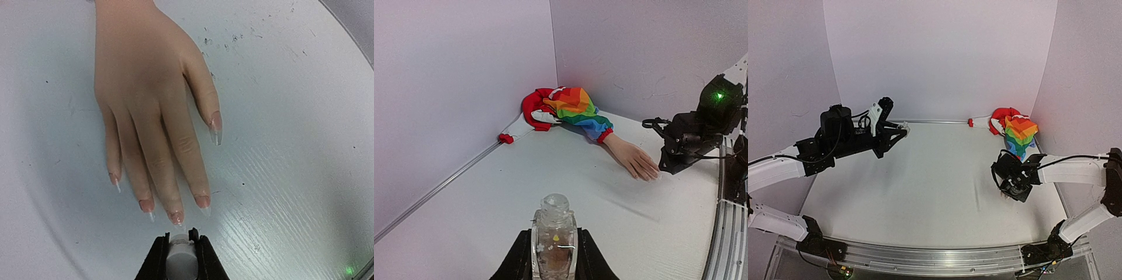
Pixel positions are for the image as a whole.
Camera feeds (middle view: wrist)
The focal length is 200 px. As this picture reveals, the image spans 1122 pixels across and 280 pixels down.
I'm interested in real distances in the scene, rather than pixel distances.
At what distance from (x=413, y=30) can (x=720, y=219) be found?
90.2 centimetres

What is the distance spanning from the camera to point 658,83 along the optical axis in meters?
0.635

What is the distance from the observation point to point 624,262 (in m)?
0.329

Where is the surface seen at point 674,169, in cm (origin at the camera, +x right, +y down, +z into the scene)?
(25.3, 7.1, 36.8)

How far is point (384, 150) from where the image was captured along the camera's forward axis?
0.395 meters

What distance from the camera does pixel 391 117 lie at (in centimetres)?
39.5

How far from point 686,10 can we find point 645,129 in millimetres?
447

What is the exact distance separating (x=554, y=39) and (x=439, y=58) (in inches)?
20.32

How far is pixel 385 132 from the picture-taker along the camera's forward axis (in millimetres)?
388

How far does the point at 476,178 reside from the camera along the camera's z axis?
56.5 cm

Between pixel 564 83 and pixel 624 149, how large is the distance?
475 mm

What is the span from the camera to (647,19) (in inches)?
21.10

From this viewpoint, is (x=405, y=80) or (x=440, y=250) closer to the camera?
(x=440, y=250)

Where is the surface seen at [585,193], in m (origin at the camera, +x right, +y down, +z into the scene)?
(0.075, 0.146, 0.491)

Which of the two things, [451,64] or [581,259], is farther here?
[451,64]

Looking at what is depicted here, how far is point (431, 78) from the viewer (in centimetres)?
46.0

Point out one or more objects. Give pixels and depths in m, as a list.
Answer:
- bottle (554, 230): 0.081 m

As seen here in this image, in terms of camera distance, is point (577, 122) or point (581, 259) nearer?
point (581, 259)
